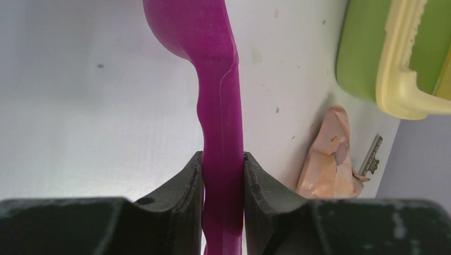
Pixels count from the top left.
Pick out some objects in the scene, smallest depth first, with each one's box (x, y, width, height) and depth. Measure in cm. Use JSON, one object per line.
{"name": "green plastic container", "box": [336, 0, 115, 103], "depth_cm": 29.7}
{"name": "crumpled orange plastic bag", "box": [297, 105, 73, 94], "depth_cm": 33.2}

